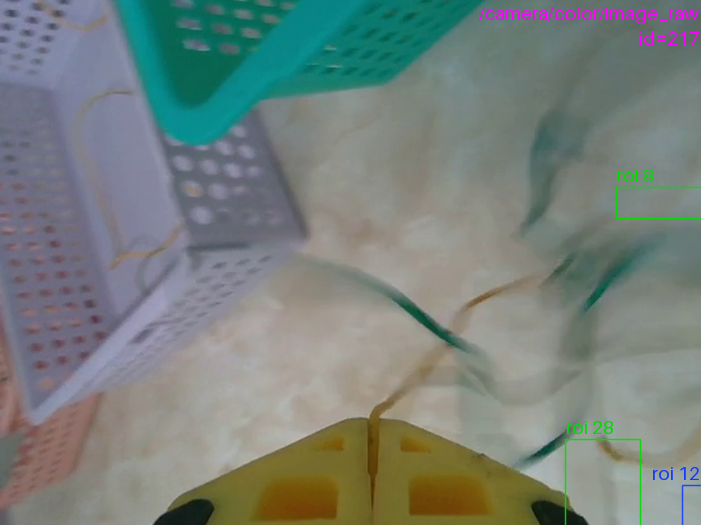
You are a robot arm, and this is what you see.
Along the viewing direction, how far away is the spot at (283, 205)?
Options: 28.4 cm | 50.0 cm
28.4 cm
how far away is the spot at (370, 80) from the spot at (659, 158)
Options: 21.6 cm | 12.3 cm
12.3 cm
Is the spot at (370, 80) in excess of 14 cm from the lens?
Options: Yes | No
Yes
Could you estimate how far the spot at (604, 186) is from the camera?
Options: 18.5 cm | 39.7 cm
18.5 cm
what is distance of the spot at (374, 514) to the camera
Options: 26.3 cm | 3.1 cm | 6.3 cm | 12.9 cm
6.3 cm
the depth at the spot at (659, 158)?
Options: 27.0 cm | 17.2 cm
17.2 cm
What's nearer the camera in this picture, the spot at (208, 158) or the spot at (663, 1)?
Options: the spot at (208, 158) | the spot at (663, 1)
the spot at (663, 1)
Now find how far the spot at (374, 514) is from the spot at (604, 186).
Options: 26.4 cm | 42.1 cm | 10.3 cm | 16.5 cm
16.5 cm
